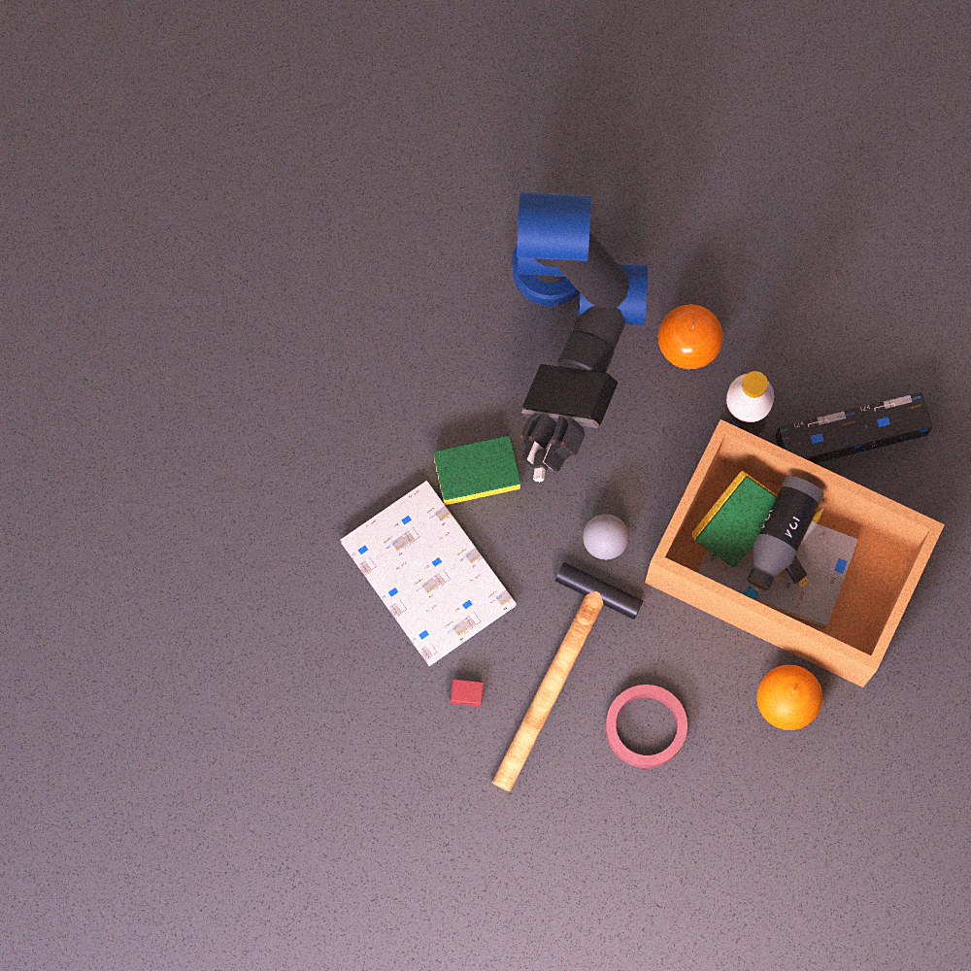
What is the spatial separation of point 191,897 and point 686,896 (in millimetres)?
602

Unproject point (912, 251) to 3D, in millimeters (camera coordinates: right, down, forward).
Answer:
(552, -304, 3394)

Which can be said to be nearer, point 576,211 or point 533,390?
point 576,211

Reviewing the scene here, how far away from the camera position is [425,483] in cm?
330.2

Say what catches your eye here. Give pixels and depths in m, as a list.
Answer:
- block [467, 692]: 3.232 m
- bottle [784, 529]: 3.172 m

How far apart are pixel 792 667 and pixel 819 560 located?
0.492ft

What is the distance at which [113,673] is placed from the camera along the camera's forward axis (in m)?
3.261

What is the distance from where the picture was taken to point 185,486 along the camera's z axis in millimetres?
3319

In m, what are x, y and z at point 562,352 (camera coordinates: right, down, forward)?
(0.096, -0.164, 3.248)

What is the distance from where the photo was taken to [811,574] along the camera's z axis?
3264 millimetres

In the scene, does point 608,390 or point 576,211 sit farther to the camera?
point 608,390

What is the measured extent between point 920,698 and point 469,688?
0.559 metres

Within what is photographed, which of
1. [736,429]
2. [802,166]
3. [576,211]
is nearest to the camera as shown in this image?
[576,211]

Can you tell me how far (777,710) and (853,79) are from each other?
2.827 ft

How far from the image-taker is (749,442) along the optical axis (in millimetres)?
3208

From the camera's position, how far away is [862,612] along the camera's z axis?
3.275 m

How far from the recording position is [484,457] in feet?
10.815

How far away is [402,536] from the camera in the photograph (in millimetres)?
3285
